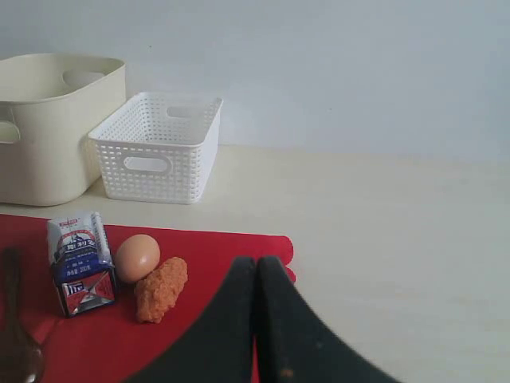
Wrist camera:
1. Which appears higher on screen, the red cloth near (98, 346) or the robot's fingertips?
In the 2D image, the robot's fingertips appear higher than the red cloth near (98, 346).
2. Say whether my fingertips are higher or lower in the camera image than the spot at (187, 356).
In the camera image, the fingertips appear higher than the spot at (187, 356).
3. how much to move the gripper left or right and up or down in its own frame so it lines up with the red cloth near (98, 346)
In the gripper's frame, pointing the fingers straight at the red cloth near (98, 346) calls for a shift of 12.6 cm left and 17.0 cm down.
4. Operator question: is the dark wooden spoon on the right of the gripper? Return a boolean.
false
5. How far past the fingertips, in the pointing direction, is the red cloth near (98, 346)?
The along-axis distance from the fingertips to the red cloth works out to 15.6 cm.
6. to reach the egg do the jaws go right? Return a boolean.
false
